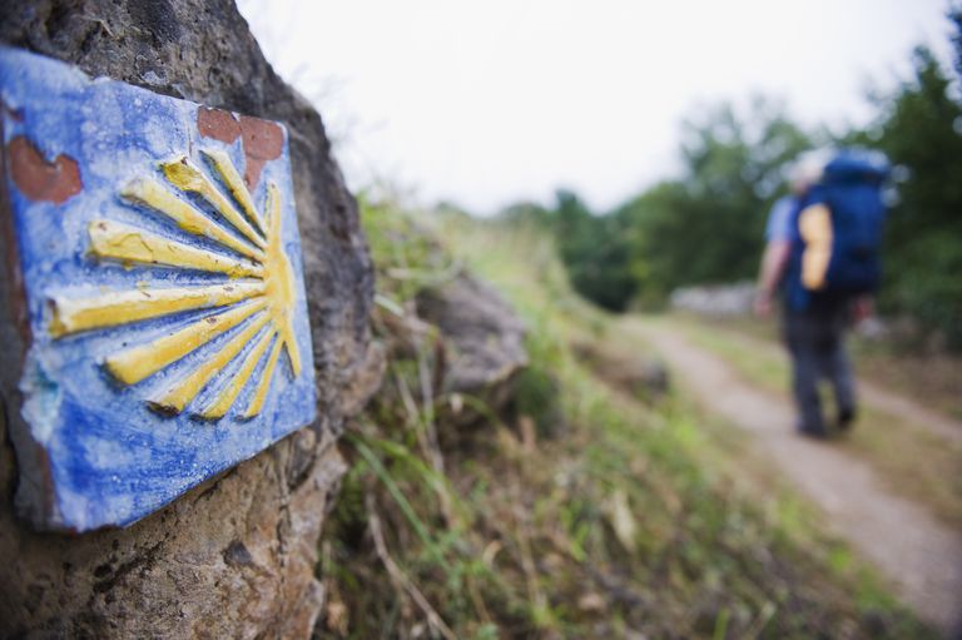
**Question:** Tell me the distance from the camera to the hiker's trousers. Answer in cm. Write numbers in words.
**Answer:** three hundred seventy-three centimetres

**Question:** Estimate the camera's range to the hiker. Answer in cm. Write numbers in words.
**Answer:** three hundred thirty-five centimetres

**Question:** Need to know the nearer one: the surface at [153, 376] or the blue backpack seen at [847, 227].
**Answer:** the surface at [153, 376]

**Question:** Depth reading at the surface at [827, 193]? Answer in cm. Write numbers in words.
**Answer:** three hundred thirty-seven centimetres

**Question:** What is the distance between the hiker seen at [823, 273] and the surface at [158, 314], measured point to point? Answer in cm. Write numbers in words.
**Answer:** three hundred thirty-one centimetres

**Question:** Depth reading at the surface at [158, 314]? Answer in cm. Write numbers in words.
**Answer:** one hundred nine centimetres

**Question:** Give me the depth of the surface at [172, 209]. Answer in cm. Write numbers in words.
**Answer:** one hundred eleven centimetres

